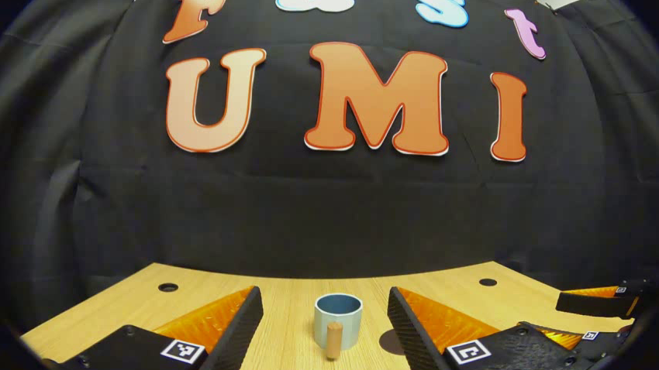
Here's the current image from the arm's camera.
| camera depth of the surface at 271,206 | 0.627 metres |
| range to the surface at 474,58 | 0.567 metres |
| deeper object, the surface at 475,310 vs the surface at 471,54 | The surface at 471,54 |
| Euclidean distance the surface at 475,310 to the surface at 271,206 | 0.553 metres |
